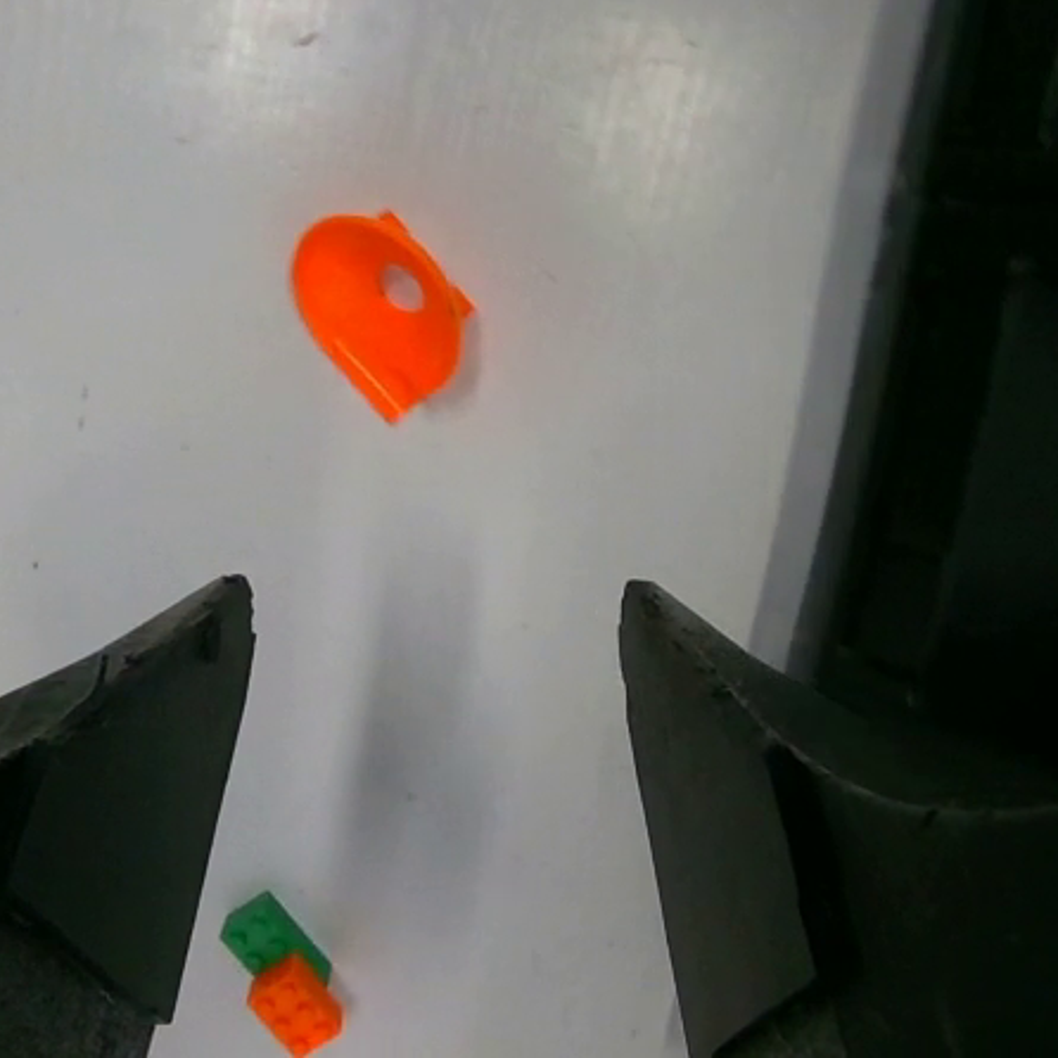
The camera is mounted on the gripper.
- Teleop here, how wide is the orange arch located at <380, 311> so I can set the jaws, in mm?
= 50
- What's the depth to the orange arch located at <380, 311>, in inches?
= 9.1
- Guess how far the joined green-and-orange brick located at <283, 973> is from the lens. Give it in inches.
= 10.2
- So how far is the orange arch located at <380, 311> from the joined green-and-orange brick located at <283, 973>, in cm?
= 18.5
